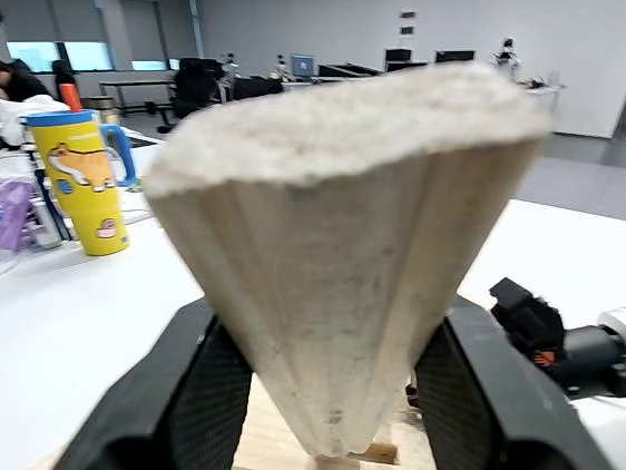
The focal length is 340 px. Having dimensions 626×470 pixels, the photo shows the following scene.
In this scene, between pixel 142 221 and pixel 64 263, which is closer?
pixel 64 263

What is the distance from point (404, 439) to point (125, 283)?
0.417 m

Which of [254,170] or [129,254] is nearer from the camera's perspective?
[254,170]

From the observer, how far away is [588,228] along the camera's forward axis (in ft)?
1.898

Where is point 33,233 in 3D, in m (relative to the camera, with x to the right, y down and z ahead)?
(-0.457, -0.001, 0.578)

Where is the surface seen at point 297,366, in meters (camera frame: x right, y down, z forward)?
(-0.003, 0.029, 0.071)

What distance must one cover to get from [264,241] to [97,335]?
1.376 feet

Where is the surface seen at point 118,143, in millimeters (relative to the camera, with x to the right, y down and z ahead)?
(-315, -147, 584)

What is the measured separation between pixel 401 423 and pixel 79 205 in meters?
0.529

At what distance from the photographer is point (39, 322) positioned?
15.96 inches

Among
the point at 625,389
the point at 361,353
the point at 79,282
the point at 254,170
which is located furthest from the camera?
the point at 79,282

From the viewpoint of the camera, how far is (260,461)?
21.6cm

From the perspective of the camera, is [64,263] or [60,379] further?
[64,263]

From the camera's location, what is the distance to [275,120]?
49mm

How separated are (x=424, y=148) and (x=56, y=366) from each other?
0.425 meters

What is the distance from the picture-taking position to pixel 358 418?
0.309 ft

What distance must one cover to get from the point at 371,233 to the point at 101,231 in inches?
23.75

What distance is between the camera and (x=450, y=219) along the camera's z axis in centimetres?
4.7

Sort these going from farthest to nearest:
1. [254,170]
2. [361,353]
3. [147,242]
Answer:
[147,242] → [361,353] → [254,170]

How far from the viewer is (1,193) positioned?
1.795ft

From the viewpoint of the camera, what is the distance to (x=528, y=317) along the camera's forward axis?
0.211 metres

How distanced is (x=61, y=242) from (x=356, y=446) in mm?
664

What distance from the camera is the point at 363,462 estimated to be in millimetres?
213
